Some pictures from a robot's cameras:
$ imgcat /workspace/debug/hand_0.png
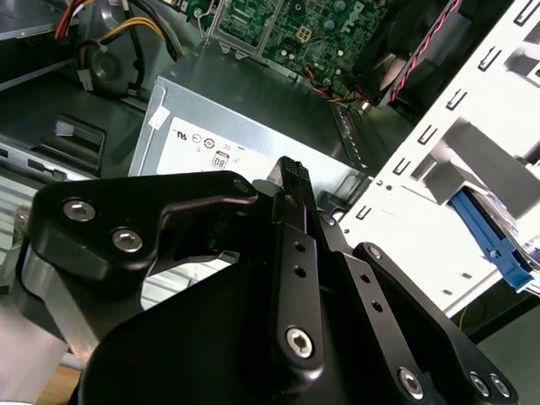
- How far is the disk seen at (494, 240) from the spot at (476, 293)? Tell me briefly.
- It's about 25.4 centimetres.
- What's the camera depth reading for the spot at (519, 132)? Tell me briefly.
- I'd estimate 34.8 centimetres.
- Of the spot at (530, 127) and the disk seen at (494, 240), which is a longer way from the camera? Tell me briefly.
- It would be the spot at (530, 127).
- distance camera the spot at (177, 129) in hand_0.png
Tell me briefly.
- Depth: 20.2 centimetres.
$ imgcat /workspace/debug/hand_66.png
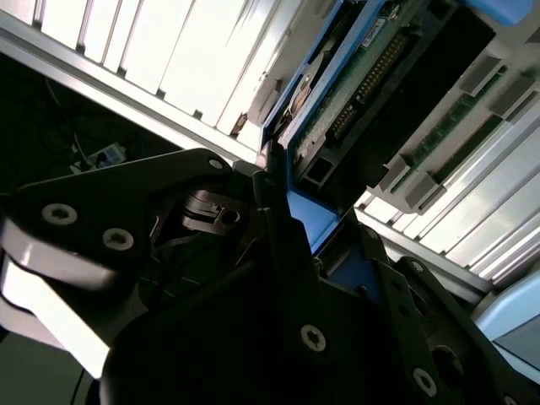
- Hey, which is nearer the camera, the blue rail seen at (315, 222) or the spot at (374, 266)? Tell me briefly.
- The closer one is the spot at (374, 266).
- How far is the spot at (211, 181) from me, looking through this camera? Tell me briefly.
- Roughly 10.6 centimetres from the viewpoint.
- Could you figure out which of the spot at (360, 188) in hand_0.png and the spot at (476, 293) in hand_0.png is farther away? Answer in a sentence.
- The spot at (476, 293) in hand_0.png is the more distant one.
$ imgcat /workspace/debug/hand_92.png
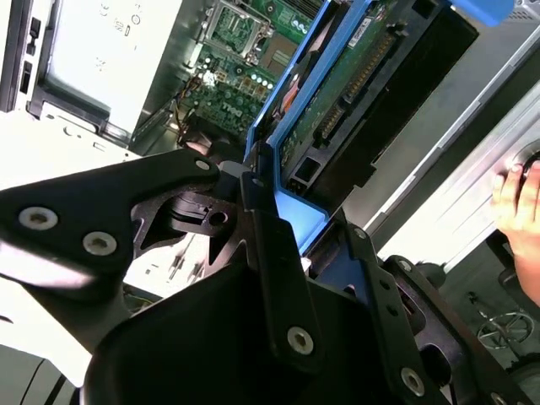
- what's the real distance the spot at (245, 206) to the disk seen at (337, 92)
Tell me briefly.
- I get 5.5 centimetres.
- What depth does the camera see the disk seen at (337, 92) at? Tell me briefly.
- The depth is 12.2 centimetres.
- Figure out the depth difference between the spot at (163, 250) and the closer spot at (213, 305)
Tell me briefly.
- About 46.9 centimetres.
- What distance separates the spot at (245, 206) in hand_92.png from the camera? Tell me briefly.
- 10.5 centimetres from the camera.
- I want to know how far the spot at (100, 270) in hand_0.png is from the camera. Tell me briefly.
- 6.6 centimetres or so.
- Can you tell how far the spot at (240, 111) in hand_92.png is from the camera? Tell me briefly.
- Somewhere near 42.2 centimetres.
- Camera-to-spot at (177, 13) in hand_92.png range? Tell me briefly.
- It's about 24.4 centimetres away.
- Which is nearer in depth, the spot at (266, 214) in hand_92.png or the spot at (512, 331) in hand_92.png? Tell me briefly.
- The spot at (266, 214) in hand_92.png, it seems.
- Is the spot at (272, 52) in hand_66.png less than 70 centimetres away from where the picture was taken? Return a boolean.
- true
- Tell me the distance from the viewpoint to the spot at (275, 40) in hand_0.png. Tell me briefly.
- Around 29.7 centimetres.
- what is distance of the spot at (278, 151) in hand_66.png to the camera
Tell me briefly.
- Estimated at 14.8 centimetres.
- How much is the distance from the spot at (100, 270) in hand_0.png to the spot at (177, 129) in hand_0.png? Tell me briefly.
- Best guess: 14.9 centimetres.
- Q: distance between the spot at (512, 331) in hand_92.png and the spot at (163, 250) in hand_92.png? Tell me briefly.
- Looks like 190.6 centimetres.
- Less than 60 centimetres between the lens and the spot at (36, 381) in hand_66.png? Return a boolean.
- false
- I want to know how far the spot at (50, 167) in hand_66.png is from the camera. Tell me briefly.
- 128.5 centimetres from the camera.
